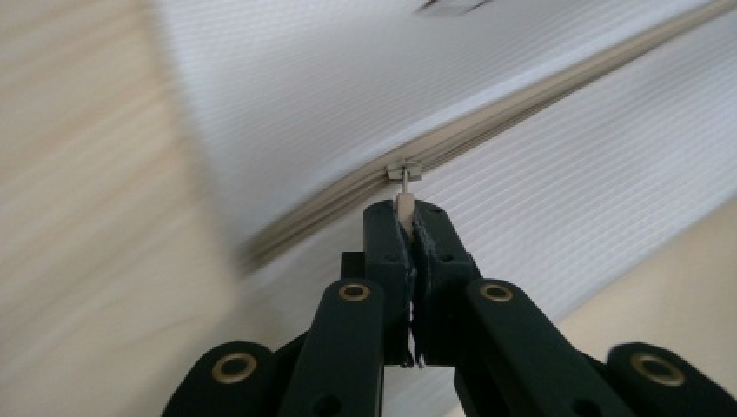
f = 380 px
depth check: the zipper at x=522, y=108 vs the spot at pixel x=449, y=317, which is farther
The zipper at x=522, y=108
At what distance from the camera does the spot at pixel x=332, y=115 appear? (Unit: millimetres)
150 mm
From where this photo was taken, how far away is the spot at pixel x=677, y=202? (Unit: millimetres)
164 mm
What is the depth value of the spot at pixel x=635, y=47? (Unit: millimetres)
163 mm
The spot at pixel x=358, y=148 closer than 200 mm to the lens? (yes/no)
Yes
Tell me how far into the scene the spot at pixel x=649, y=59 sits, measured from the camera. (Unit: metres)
0.166 m
